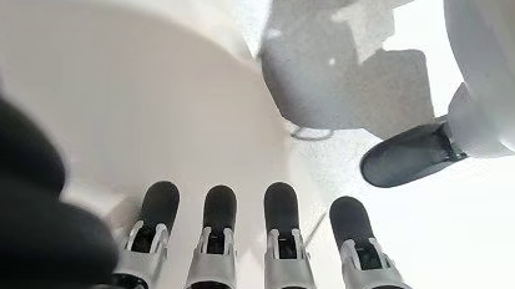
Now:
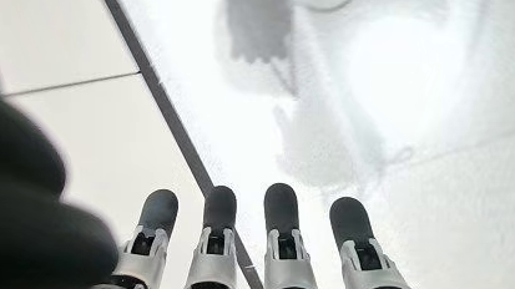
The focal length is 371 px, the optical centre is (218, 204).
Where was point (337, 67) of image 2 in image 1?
out of view
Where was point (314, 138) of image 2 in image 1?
out of view
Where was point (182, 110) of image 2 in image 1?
hidden
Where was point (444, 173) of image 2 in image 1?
out of view
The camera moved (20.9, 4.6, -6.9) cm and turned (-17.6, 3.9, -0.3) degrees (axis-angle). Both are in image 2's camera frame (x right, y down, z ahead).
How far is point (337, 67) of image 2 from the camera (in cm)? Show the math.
Same point in image 1: out of view, so can't triangulate
Depth by eye ≈ 51.5 cm
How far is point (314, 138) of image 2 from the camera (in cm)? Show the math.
Same point in image 1: out of view, so can't triangulate
Depth by eye ≈ 56.6 cm
